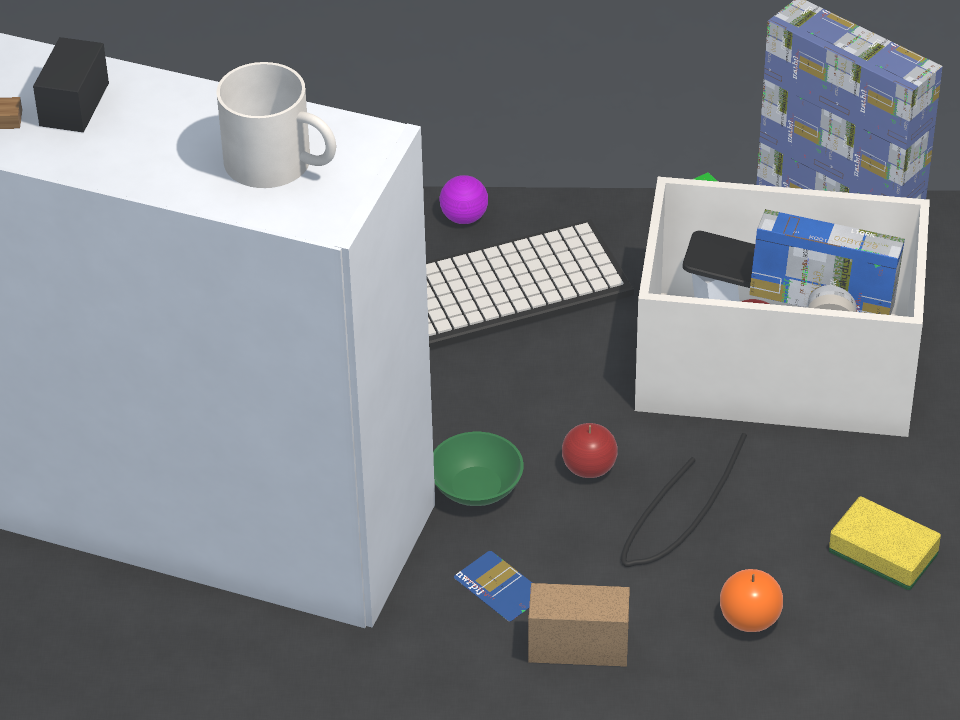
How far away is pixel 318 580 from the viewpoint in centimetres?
293.5

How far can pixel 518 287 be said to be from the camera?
10.840 ft

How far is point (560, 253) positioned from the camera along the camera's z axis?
3.341 m

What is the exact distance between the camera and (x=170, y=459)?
113.62 inches

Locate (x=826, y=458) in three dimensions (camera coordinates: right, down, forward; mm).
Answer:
(376, 107, 3124)

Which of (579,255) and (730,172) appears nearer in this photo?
(579,255)

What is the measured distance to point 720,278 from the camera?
3.151 m

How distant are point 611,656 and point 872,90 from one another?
71.0cm

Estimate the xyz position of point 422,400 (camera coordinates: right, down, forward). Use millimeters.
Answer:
(-59, 41, 2942)

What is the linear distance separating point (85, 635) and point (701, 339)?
723 millimetres

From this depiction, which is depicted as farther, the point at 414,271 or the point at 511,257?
the point at 511,257

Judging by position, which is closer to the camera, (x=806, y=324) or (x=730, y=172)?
(x=806, y=324)

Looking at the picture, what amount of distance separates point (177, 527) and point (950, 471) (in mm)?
833

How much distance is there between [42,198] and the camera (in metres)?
2.689

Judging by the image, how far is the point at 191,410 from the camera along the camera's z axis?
9.259 feet

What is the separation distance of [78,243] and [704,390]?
2.524ft

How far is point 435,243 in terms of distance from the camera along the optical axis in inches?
133.15
